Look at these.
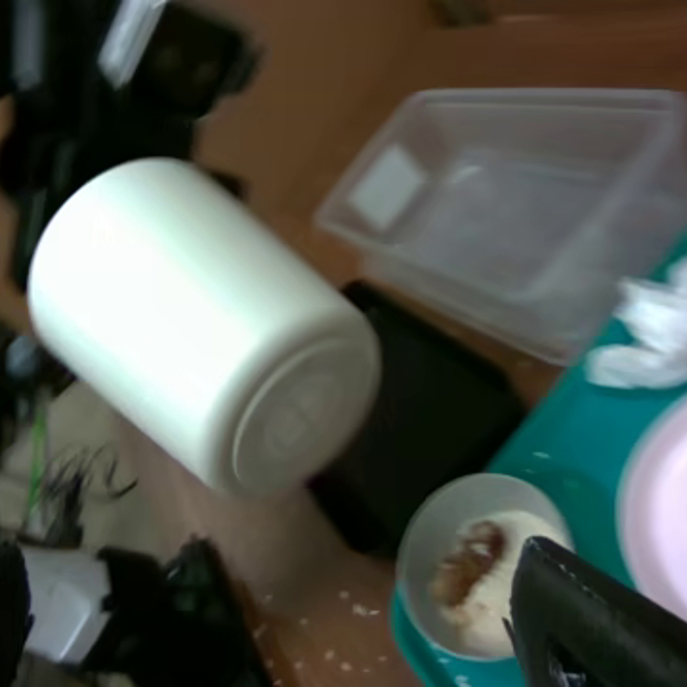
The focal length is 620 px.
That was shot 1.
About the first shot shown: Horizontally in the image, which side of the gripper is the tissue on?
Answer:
Right
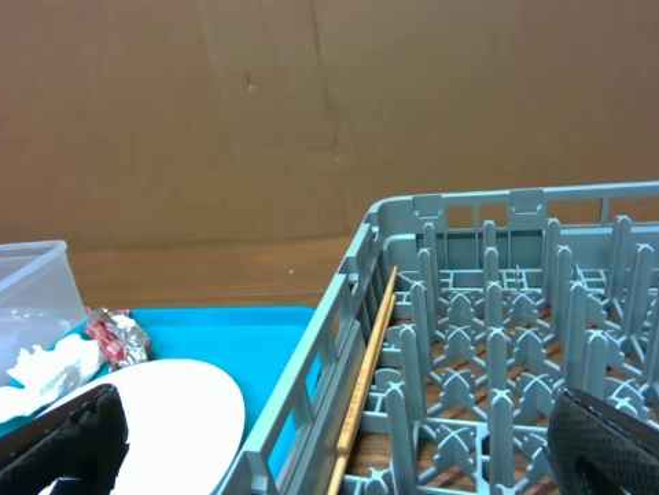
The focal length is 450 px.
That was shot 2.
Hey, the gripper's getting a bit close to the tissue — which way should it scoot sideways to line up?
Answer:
Left
